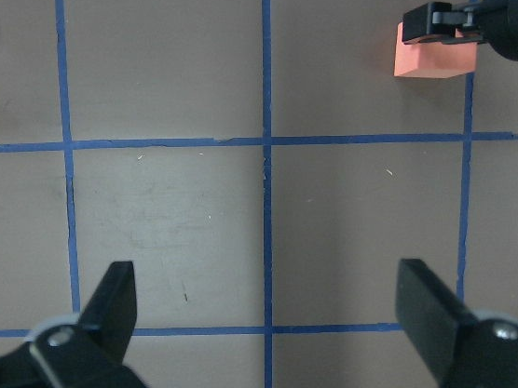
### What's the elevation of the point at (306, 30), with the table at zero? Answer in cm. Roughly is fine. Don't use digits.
zero centimetres

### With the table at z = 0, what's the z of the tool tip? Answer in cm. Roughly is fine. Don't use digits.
thirty-seven centimetres

